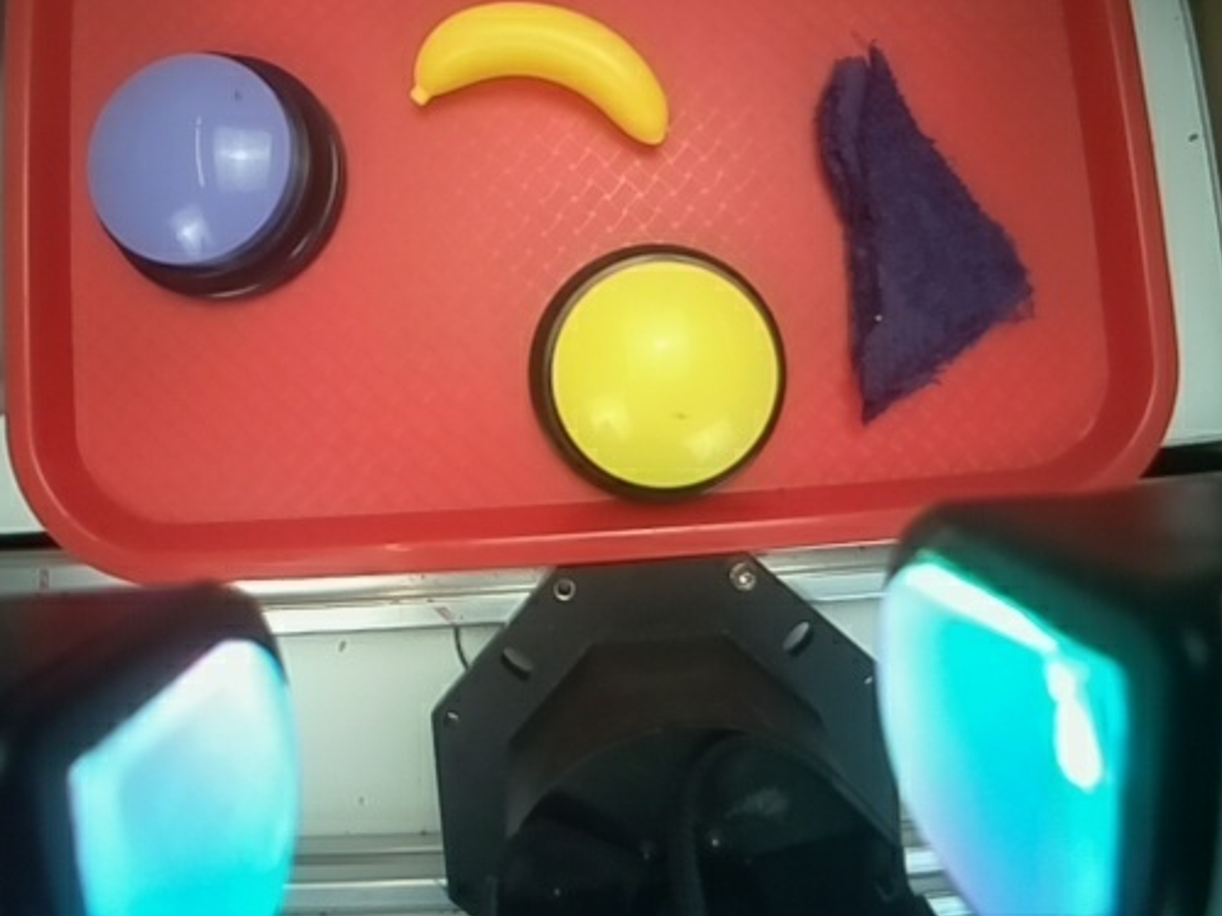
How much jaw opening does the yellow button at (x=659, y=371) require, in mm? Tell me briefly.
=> Measured across, the yellow button at (x=659, y=371) comes to 80 millimeters.
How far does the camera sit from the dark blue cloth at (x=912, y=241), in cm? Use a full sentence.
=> The z-distance from the camera to the dark blue cloth at (x=912, y=241) is 27.5 centimeters.
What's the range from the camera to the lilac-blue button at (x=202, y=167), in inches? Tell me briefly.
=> The depth of the lilac-blue button at (x=202, y=167) is 10.0 inches.
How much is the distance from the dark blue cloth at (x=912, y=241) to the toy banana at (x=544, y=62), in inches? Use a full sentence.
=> The real-world distance between the dark blue cloth at (x=912, y=241) and the toy banana at (x=544, y=62) is approximately 5.5 inches.
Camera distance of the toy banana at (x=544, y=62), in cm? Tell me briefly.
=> The depth of the toy banana at (x=544, y=62) is 27.2 centimeters.
